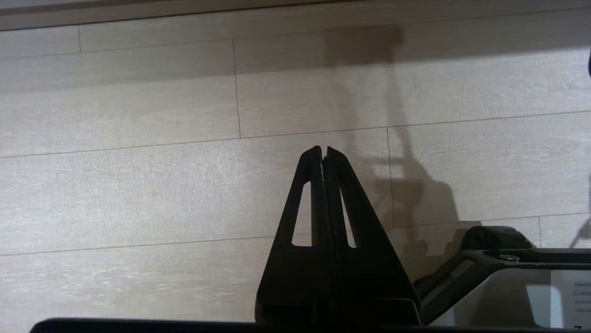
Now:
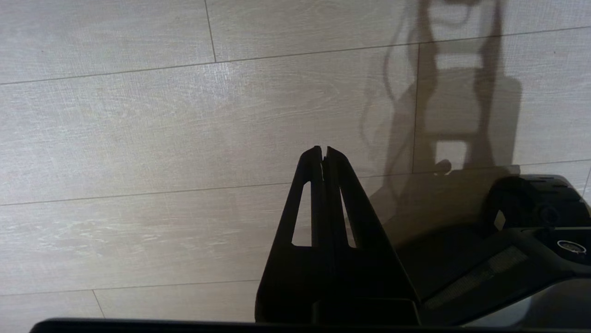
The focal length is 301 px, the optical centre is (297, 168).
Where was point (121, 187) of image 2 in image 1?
[149, 236]
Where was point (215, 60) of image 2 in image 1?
[240, 136]
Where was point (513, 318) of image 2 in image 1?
[471, 309]
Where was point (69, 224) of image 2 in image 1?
[94, 272]
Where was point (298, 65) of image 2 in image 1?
[300, 141]
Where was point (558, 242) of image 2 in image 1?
[500, 255]
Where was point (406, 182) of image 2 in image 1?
[390, 235]
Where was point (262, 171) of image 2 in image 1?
[269, 224]
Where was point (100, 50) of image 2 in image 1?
[158, 128]
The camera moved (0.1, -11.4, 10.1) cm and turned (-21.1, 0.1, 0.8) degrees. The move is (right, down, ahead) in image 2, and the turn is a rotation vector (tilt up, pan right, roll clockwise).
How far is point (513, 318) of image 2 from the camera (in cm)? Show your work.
In image 1: (471, 309)
Lens distortion: small
With the camera's turn undone = (471, 309) rotated by (21.1, -0.1, -0.8) degrees = (456, 187)
Disparity in y = 187 − 318 = -131 px
Pixels from centre = 187 − 168 = 19 px
Depth = (focal length × move down − pixels from centre × move ahead) ÷ disparity = (301 × (-11.4) − 19 × 10.1) ÷ (-131) = (-3431.4 − 191.9) ÷ (-131) = -3623.3 ÷ (-131) = 27.7 cm
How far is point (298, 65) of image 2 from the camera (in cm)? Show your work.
In image 1: (300, 141)
Lens distortion: small
With the camera's turn undone = (300, 141) rotated by (21.1, -0.1, -0.8) degrees = (299, 20)
Disparity in y = 20 − 65 = -45 px
Pixels from centre = 20 − 168 = -148 px
Depth = (focal length × move down − pixels from centre × move ahead) ÷ disparity = (301 × (-11.4) − (-148) × 10.1) ÷ (-45) = (-3431.4 − (-1494.8)) ÷ (-45) = -1936.6 ÷ (-45) = 43.0 cm
